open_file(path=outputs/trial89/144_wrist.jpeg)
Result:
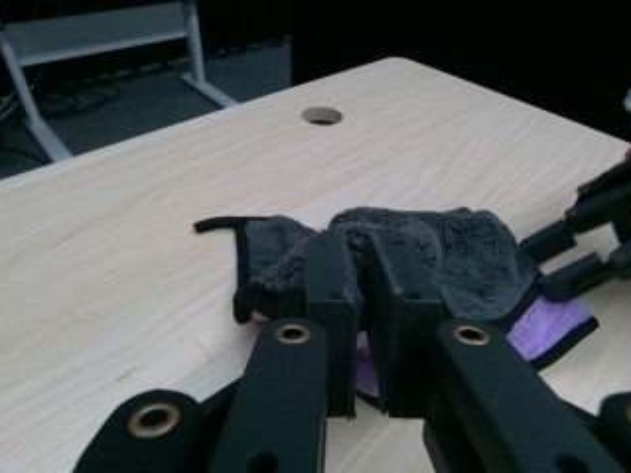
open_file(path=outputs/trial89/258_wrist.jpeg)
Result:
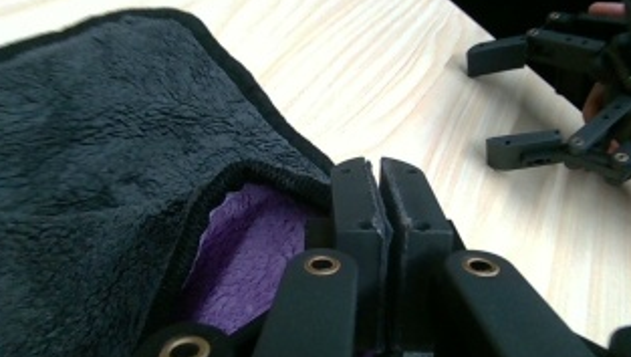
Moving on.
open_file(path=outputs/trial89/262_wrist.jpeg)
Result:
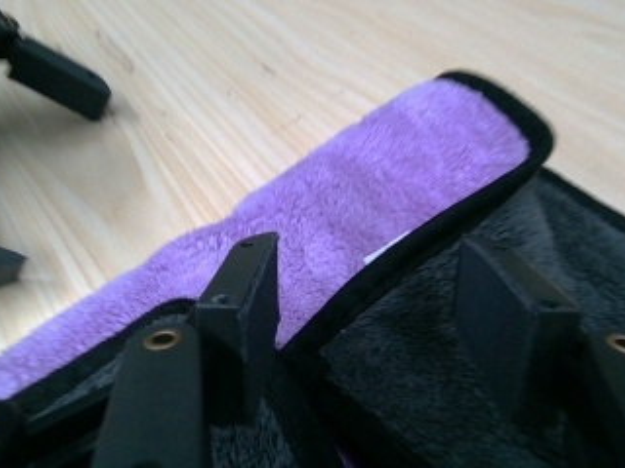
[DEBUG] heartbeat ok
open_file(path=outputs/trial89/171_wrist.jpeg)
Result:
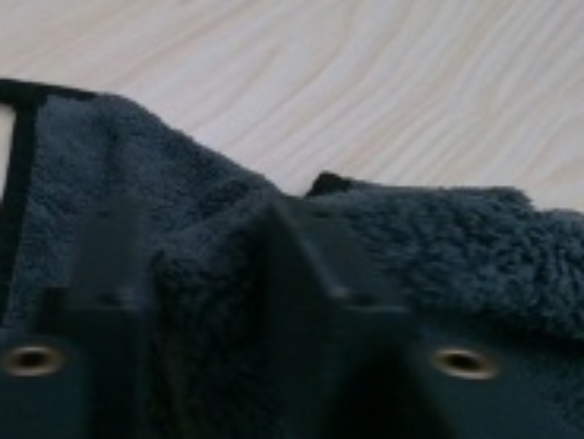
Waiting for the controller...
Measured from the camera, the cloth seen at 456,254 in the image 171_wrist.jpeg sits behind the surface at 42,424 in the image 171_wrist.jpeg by 6.3cm.
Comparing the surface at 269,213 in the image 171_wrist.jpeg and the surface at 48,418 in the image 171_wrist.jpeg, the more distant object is the surface at 269,213 in the image 171_wrist.jpeg.
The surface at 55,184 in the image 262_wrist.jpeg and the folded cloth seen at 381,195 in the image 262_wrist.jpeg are 14.9cm apart.
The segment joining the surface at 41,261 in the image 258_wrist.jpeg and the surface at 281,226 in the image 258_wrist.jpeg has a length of 8.2cm.
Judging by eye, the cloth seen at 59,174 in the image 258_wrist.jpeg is 15.0cm from the camera.
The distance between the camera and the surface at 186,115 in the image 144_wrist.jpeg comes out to 197.1cm.
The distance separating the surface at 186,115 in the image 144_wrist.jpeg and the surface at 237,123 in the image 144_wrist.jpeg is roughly 161.9cm.
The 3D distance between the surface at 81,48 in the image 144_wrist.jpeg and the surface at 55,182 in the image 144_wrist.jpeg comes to 172.2cm.
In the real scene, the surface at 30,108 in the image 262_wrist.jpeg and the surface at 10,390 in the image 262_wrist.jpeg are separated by 17.0cm, point to point.
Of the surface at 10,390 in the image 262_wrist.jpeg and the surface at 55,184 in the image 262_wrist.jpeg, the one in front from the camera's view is the surface at 10,390 in the image 262_wrist.jpeg.
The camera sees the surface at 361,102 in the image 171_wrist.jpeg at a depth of 29.2cm.
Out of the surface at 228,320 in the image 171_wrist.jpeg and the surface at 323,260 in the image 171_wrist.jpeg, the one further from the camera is the surface at 228,320 in the image 171_wrist.jpeg.
